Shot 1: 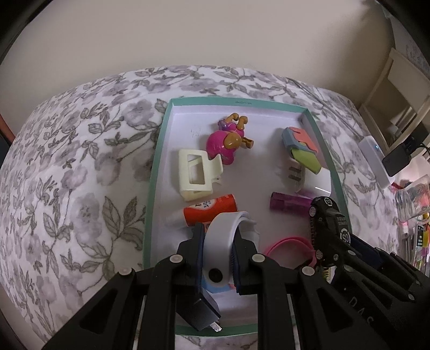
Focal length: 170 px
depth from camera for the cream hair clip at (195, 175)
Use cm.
16.9 cm
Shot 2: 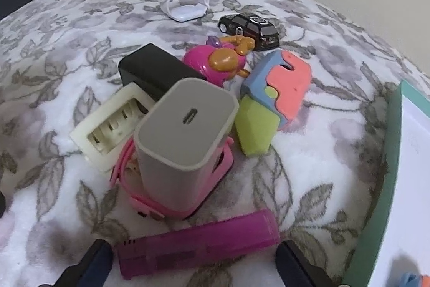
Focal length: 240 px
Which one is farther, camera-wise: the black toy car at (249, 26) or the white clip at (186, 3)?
the white clip
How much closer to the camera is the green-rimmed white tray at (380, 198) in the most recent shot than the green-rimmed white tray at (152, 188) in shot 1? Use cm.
5.8 cm
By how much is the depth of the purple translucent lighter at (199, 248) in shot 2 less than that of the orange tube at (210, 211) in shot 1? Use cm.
4.7 cm
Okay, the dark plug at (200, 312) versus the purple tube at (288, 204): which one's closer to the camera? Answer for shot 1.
the dark plug
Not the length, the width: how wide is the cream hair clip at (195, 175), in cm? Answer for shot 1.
4.3 cm
